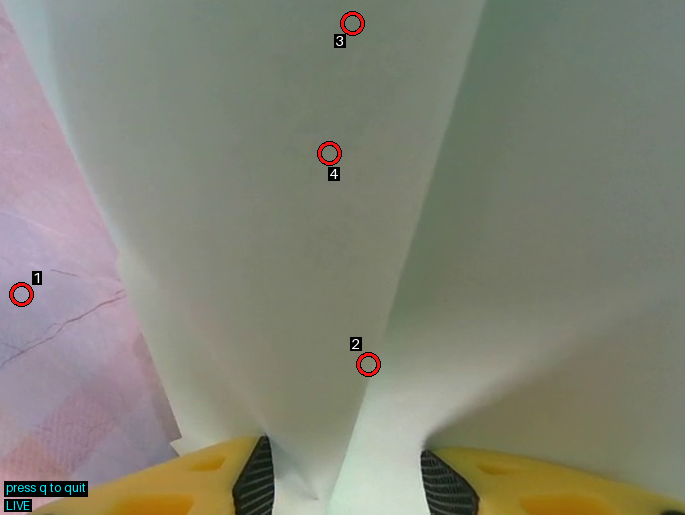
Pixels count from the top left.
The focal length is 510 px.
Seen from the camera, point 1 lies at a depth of 11.2 cm.
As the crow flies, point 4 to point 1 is 8.9 cm.
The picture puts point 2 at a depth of 7.9 cm.
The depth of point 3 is 5.1 cm.
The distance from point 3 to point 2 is 4.9 cm.
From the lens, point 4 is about 6.0 cm away.
